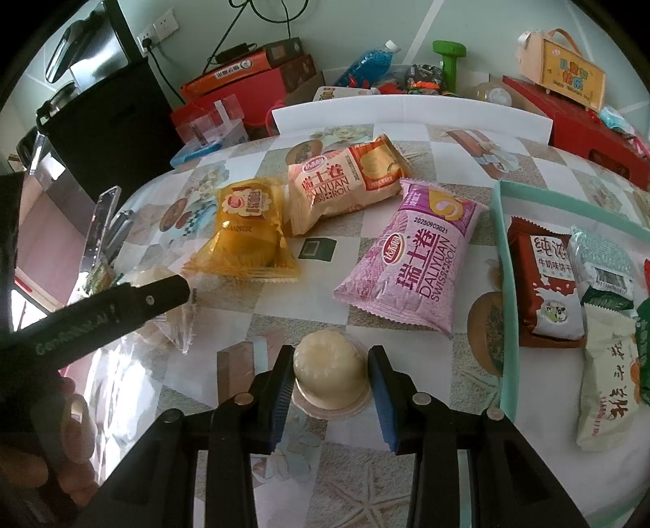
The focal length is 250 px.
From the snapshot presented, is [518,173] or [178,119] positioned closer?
[518,173]

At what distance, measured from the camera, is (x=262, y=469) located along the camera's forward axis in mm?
106

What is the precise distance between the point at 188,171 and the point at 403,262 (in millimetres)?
338

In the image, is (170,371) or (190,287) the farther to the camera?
(190,287)

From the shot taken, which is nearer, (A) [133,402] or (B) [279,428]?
(B) [279,428]

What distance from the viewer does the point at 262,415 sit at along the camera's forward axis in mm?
71

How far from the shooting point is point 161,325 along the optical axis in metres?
0.14

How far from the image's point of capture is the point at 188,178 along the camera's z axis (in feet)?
0.93

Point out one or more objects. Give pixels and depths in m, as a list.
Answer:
- translucent yellow bag (248, 235): 0.144 m
- pink Swiss roll pack (410, 264): 0.117 m
- tablecloth (442, 162): 0.196 m
- mint-green tray (506, 293): 0.113 m

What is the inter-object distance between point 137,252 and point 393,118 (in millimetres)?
360

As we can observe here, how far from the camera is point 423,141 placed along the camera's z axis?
0.21 meters

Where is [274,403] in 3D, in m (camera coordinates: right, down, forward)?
(-0.018, 0.040, 0.077)

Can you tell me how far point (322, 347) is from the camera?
10.8cm

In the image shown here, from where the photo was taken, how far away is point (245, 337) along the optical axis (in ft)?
0.49

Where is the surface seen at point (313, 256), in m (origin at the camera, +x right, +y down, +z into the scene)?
(-0.011, -0.021, 0.173)

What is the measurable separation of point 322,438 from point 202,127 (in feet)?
1.58

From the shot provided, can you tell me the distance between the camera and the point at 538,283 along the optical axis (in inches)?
3.84

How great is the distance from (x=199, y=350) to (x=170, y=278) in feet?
0.18
